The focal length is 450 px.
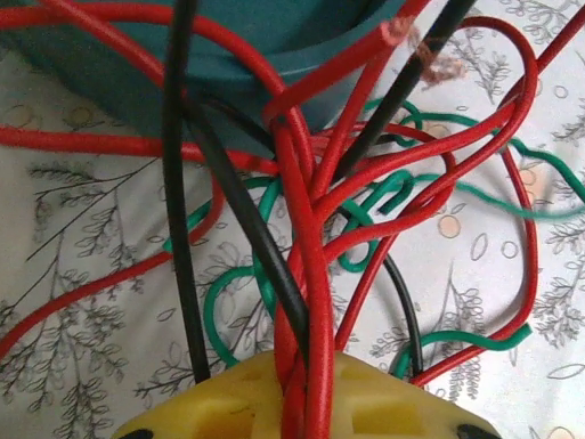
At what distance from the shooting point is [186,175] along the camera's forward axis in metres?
0.149

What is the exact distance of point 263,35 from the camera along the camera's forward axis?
17.2 cm

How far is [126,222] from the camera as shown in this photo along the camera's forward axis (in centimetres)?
14.1

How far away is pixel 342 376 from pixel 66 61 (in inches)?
4.47

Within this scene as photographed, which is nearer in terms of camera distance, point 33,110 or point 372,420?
point 372,420

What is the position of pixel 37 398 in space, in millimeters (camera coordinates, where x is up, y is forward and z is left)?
(-48, 120, 69)

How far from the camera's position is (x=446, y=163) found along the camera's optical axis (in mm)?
145

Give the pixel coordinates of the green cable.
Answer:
[383,186]

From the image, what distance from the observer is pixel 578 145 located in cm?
17.4

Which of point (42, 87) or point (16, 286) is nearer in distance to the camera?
point (16, 286)

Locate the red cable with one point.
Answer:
[319,323]

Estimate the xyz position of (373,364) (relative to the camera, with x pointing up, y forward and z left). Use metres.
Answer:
(-0.044, 0.134, -0.024)

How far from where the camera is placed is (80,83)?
13.9 cm

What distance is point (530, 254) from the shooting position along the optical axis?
0.152m

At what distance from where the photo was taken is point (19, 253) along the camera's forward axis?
0.133 metres

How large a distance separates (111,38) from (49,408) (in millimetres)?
98

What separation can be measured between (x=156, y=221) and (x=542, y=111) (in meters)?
0.156

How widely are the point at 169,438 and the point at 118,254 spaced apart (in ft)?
0.279

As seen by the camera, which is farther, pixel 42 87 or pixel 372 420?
pixel 42 87

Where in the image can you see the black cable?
(175, 170)
